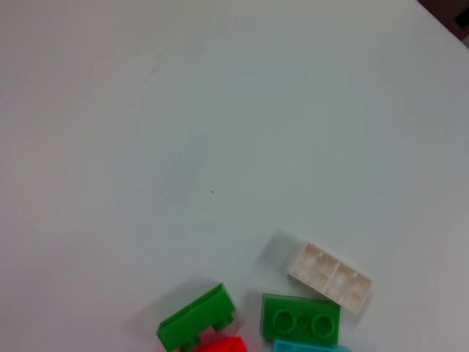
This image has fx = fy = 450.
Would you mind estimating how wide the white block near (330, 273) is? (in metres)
0.015 metres
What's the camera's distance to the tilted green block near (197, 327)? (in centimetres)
17.5 centimetres
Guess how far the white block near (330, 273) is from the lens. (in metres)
0.182 metres
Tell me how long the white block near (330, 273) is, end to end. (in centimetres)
3.2 centimetres
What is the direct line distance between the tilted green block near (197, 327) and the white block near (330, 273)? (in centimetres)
5.7 centimetres
